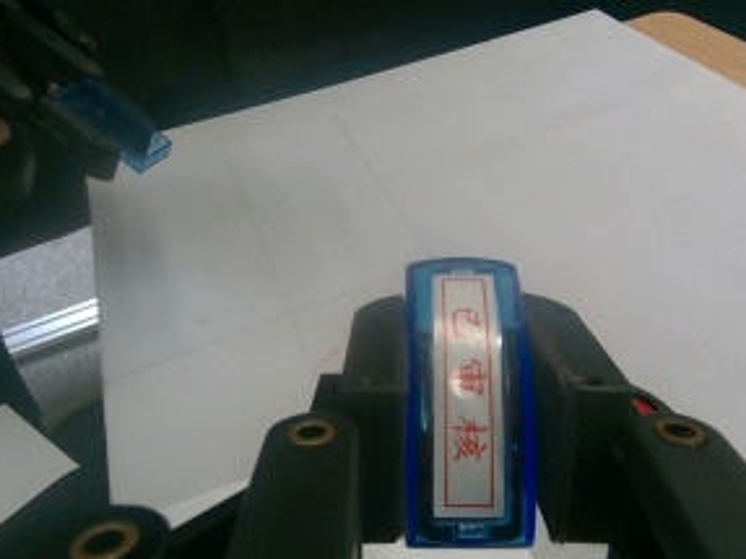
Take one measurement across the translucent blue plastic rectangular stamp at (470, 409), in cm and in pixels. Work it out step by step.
Physical span ≈ 4.7 cm
Edge pixels: (469, 258), (472, 544)
Span in the image = √((472 - 469)² + (544 - 258)²) = 286 px
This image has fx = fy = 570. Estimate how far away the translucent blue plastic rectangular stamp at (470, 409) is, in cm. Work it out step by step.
Distance = focal length × physical span / span in the image = 570 × 4.7 / 286 = 9.4 cm
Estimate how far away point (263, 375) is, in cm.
29.9
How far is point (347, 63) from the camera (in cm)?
119.5
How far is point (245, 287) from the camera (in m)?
0.343
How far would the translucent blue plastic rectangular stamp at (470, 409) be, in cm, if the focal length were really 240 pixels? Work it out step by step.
Distance = focal length × physical span / span in the image = 240 × 4.7 / 286 = 3.9 cm
